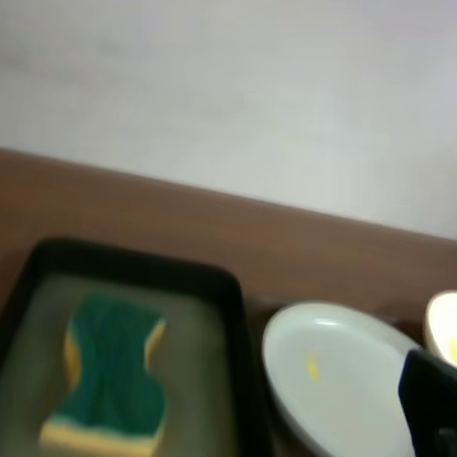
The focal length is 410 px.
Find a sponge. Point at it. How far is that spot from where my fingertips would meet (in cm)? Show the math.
Where the fingertips would meet: pixel (196, 375), depth: about 9.5 cm
Sponge: pixel (107, 419), depth: about 24.7 cm
Forward = object depth - fingertip depth = 24.7 - 9.5 = 15.2 cm
Right of the fingertips: about -5.5 cm
Down from the fingertips: about 8.1 cm
Distance = sqrt(forward^2 + right^2 + down^2) = sqrt(15.2^2 + (-5.5)^2 + 8.1^2) = 18.1 cm
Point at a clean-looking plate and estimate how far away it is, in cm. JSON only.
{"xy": [333, 354], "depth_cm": 39.5}
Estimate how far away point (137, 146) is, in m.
0.614
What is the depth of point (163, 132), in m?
0.607
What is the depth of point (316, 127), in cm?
62.4
